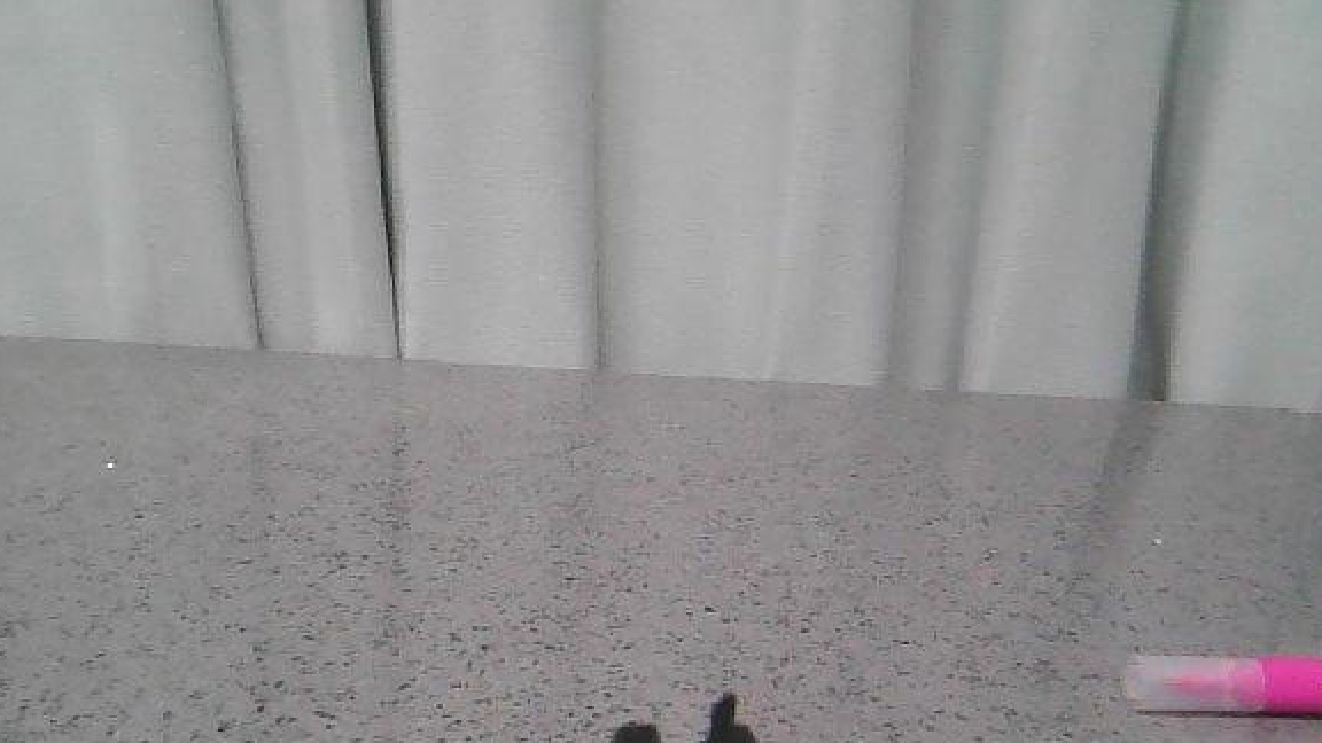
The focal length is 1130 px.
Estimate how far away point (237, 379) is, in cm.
56.3
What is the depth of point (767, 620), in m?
0.355
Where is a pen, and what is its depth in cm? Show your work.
Position in the image: (1284, 686)
Edge pixels: (1271, 713), (1272, 655)
Apparent span = sqrt((1272 - 1271)^2 + (713 - 655)^2) = 58 px
Real span ≈ 1.6 cm
Depth = focal length * real span / apparent span = 1130 * 1.6 / 58 = 31.2 cm
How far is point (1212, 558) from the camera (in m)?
0.422
